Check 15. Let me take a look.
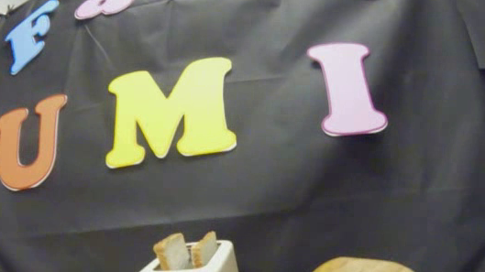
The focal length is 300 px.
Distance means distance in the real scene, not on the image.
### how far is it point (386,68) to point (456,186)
15.9 inches.

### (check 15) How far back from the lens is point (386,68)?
27.9 inches.

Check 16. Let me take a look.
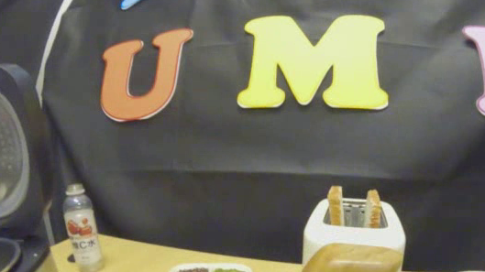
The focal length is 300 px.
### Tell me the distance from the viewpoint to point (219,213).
26.9 inches.

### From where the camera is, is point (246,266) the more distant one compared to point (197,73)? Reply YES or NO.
NO.

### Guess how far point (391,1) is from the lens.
25.3 inches.

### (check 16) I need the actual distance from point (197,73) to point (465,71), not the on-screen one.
25.3 inches.

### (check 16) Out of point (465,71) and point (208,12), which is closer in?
Point (465,71).

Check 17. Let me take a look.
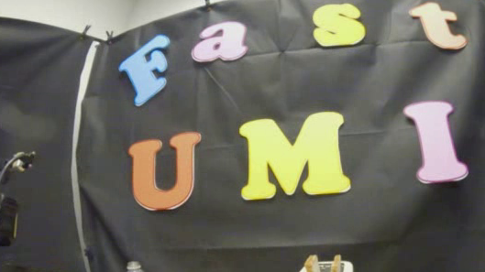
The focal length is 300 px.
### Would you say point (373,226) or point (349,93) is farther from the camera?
Point (349,93).

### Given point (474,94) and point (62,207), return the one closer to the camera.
Point (474,94).

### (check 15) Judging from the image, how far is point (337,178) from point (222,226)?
11.8 inches.

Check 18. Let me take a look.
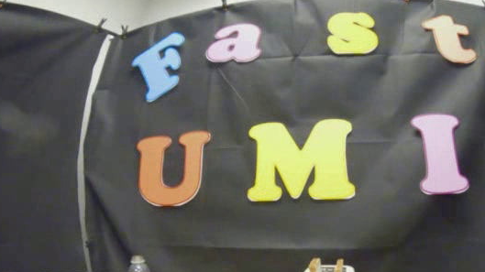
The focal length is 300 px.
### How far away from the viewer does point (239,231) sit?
35.7 inches.

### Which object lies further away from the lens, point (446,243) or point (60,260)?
Point (60,260).

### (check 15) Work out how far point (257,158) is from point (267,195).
4.0 inches.

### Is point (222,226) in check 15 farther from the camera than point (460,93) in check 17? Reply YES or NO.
NO.

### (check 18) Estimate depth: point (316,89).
40.7 inches.

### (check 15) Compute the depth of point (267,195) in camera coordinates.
26.1 inches.

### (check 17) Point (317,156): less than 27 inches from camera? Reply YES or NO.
NO.

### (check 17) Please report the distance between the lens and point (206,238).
35.7 inches.

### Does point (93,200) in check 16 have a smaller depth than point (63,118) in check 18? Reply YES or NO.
YES.

